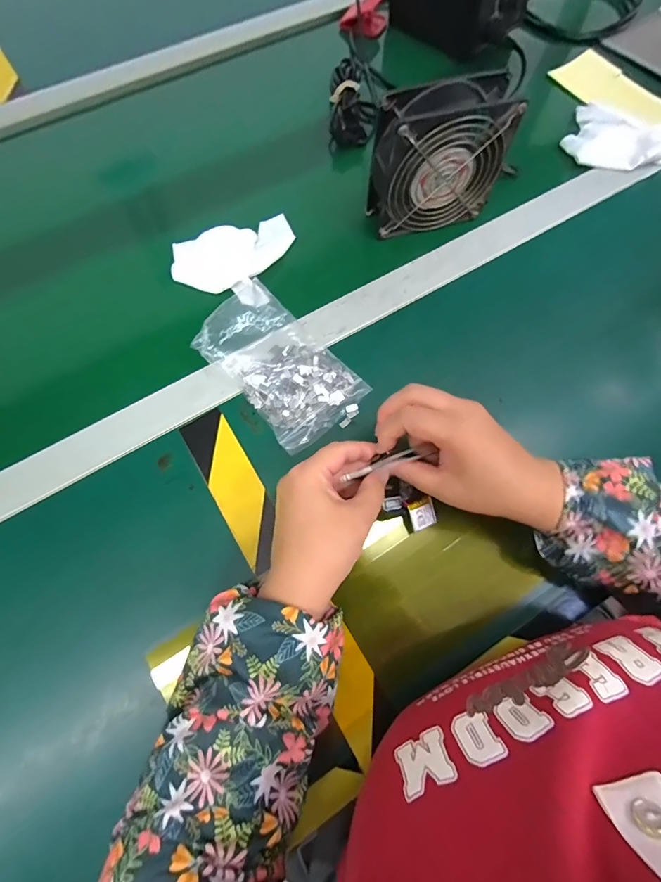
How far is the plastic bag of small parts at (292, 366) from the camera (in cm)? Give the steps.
Edge pixels: (220, 304), (346, 425)
True size ≈ 15.3 cm
Size in pixels = √((346 − 220)² + (425 − 304)²) = 175 px
Focal length ≈ 400 px
Distance from the camera = focal length × true size ÷ size in pixels = 400 × 15.3 ÷ 175 = 35.0 cm
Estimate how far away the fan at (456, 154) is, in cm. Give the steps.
Edge pixels: (446, 78), (446, 226)
True size ≈ 14.1 cm
Size in pixels = 226 − 78 = 148 px
Distance from the camera = focal length × true size ÷ size in pixels = 400 × 14.1 ÷ 148 = 38.1 cm
